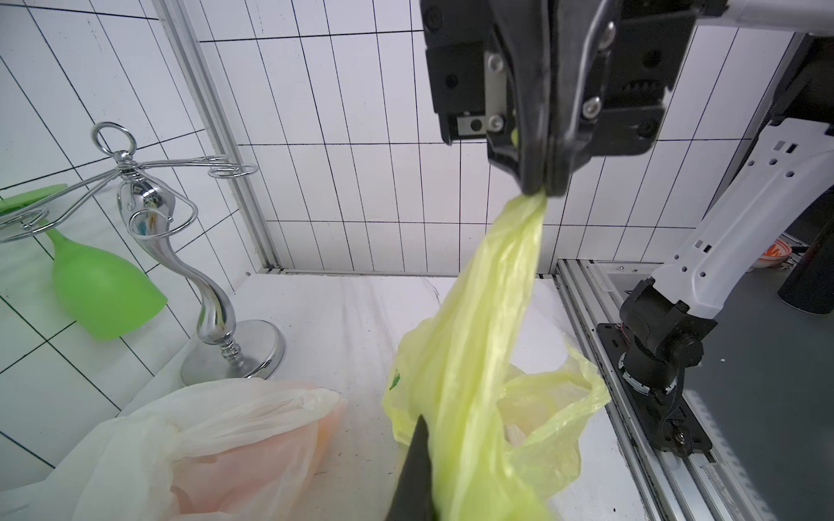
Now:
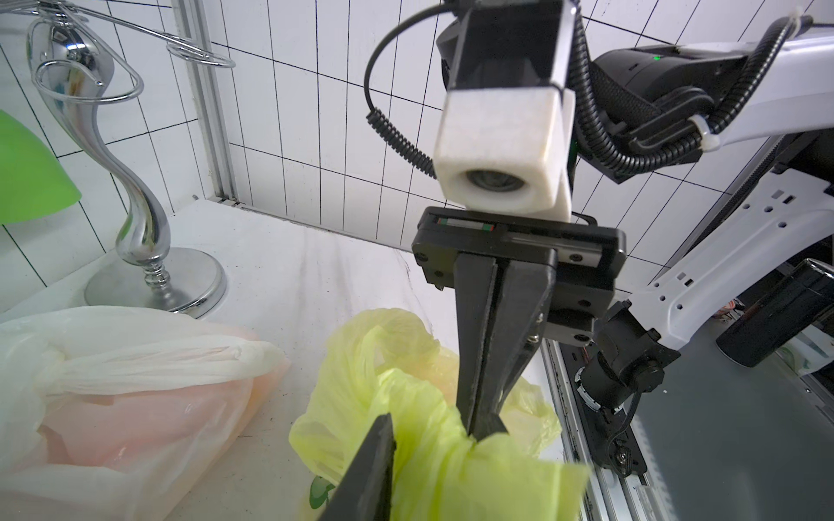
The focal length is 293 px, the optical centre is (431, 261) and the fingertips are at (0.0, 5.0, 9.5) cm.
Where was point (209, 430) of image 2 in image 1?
[291, 471]
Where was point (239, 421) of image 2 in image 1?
[312, 460]
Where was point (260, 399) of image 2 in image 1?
[326, 438]
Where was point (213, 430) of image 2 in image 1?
[294, 471]
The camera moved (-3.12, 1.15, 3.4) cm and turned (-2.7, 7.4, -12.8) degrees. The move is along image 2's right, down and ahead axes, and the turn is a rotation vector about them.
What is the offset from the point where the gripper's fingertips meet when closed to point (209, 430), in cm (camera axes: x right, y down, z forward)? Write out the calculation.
Match in image 1: (291, 471)
Lens distortion: small
With the camera's turn undone = (291, 471) rotated by (2.7, -7.4, 12.8) degrees = (201, 425)
Shift in x = 201 - 209 = -8 px, too small to triangulate
Depth ≈ 24.4 cm
Right of the camera ≈ -18.7 cm
Down from the camera ≈ 13.2 cm
Offset = (right, down, depth) - fingertips = (-18.7, 13.2, 24.4) - (0.0, 5.0, 9.5) = (-18.7, 8.2, 14.9) cm
Is that point where the fingertips would close? no
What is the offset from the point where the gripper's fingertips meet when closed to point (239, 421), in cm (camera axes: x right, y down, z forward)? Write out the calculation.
Match in image 1: (312, 460)
Lens distortion: small, but non-square pixels can throw off triangulation
Depth ≈ 26.2 cm
Right of the camera ≈ -17.3 cm
Down from the camera ≈ 13.4 cm
Offset = (right, down, depth) - fingertips = (-17.3, 13.4, 26.2) - (0.0, 5.0, 9.5) = (-17.3, 8.4, 16.7) cm
Is that point where the fingertips would close? no
